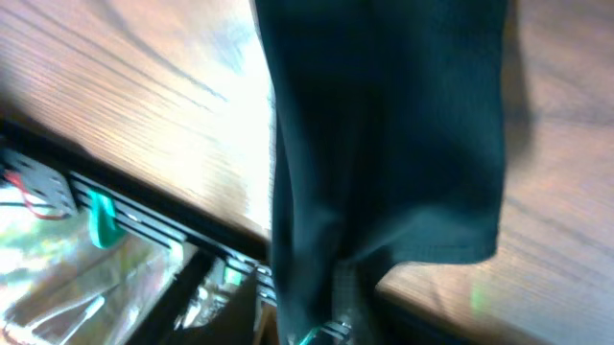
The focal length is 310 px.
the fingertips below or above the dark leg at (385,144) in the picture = Below
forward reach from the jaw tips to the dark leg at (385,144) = 87 millimetres
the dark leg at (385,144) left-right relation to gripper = Right
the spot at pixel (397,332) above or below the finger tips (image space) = Below
